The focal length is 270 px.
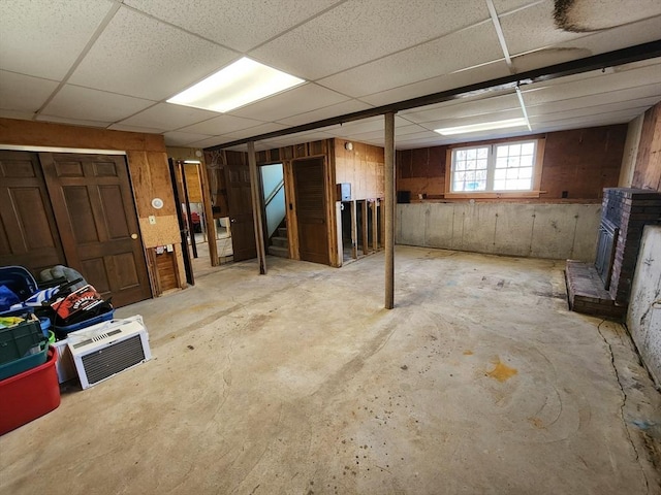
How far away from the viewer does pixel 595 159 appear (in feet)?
16.7

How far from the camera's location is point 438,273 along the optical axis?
4953 mm

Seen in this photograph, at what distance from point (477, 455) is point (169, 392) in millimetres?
2300

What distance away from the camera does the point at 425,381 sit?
2.26 meters

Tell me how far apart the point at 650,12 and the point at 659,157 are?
2.57 meters

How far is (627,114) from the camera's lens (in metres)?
4.05

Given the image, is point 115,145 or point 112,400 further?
point 115,145

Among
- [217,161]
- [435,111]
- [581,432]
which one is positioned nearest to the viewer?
[581,432]

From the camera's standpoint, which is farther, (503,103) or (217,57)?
(503,103)

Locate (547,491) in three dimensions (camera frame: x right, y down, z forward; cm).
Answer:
(113, 127, 142)

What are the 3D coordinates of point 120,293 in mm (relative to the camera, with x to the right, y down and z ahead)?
(-3092, 676, 3992)

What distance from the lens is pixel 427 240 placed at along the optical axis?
7094mm

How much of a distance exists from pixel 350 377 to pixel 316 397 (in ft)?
1.15

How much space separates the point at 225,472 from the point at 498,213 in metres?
6.53

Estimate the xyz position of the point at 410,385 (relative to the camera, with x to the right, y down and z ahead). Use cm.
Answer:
(65, 113, 221)

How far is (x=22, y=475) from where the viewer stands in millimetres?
1617

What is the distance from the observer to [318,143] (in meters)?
5.34

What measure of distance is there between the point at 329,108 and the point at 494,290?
348 cm

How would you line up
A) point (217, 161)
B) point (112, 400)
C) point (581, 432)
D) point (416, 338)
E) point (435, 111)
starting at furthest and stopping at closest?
point (217, 161) → point (435, 111) → point (416, 338) → point (112, 400) → point (581, 432)

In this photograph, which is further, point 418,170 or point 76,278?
point 418,170

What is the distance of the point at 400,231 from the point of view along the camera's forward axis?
7.52 meters

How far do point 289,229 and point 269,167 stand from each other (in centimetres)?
210

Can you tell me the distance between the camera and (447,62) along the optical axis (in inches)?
82.5
